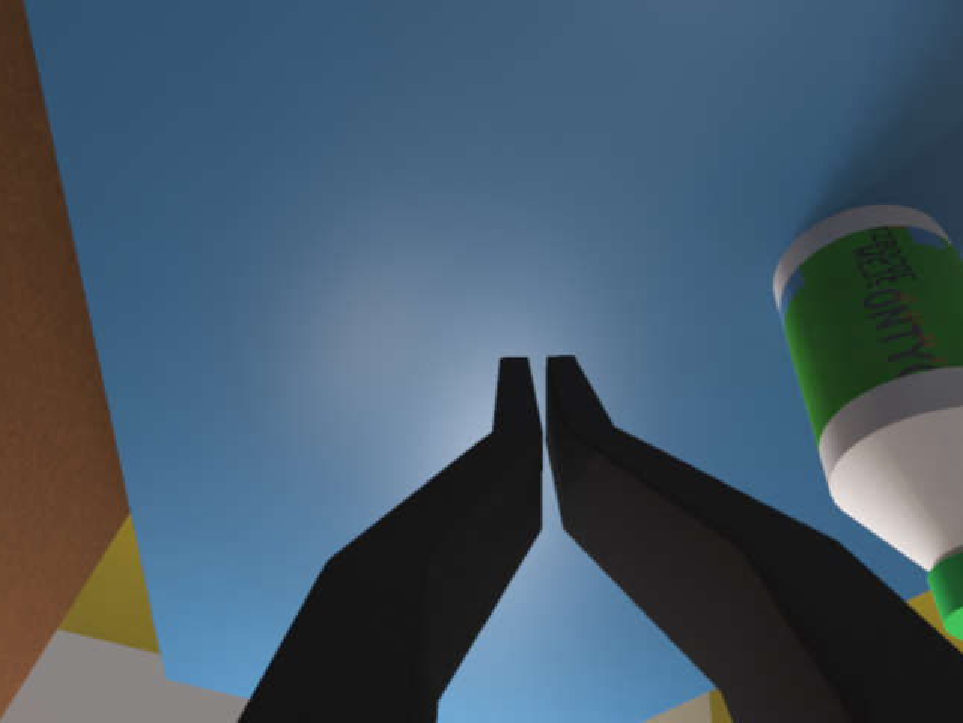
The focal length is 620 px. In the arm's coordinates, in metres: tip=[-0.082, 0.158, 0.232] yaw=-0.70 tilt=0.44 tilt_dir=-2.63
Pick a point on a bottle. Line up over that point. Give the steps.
Bottle: pixel (932, 419)
Spot straight below the gripper: (573, 104)
Gap right in the picture ~ 0.107 m
Gap up in the picture ~ -0.038 m
Picture right, in the arm's axes = (cos(yaw), sin(yaw)) = (cos(-0.70), sin(-0.70)) = (0.765, -0.644)
Picture up, in the arm's axes = (-sin(yaw), cos(yaw)) = (0.644, 0.765)
Move = gap right * picture right + gap up * picture up = 0.107 * (0.765, -0.644) + (-0.038) * (0.644, 0.765) = (0.057, -0.098) m
New position = tip + move = (-0.082, 0.158) + (0.057, -0.098) = (-0.025, 0.060) m
Length of the move = sqrt(0.057**2 + (-0.098)**2) = 0.113 m
Lined up to begin with (within 0.02 m)? 0.113 >= 0.02, so no
